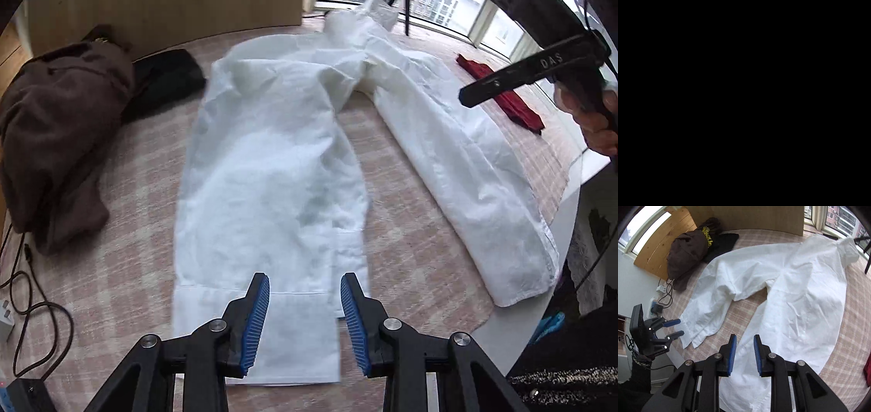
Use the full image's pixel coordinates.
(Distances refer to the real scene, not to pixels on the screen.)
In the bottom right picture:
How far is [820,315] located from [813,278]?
0.069 m

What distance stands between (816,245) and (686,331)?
0.431 m

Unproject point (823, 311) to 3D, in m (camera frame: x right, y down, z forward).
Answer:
(0.142, -0.001, 0.133)

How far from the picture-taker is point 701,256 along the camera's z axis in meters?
0.286

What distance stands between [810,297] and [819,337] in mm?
77

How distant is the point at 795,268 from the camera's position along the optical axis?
16.9 centimetres

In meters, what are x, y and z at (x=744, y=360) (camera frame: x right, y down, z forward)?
(-0.001, 0.097, 0.178)

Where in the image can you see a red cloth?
(867, 370)

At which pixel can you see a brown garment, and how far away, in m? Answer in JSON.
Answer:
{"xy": [687, 248], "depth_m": 0.231}

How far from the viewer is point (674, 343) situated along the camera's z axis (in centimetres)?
27.0

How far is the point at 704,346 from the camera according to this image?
224 millimetres

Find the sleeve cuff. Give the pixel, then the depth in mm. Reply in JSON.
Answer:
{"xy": [689, 337], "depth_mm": 242}

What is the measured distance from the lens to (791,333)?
15.2 centimetres

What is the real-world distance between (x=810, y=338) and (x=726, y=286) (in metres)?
0.198

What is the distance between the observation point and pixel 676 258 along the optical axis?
0.231 metres

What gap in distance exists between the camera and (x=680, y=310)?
0.285 m

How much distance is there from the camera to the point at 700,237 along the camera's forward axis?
0.239 m

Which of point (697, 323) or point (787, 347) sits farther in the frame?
point (697, 323)

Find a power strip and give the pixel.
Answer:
(651,307)

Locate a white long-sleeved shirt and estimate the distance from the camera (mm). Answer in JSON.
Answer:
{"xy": [799, 295], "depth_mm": 154}

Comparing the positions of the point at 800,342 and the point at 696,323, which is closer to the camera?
the point at 800,342

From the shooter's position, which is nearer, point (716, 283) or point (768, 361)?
point (768, 361)

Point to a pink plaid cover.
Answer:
(855, 320)
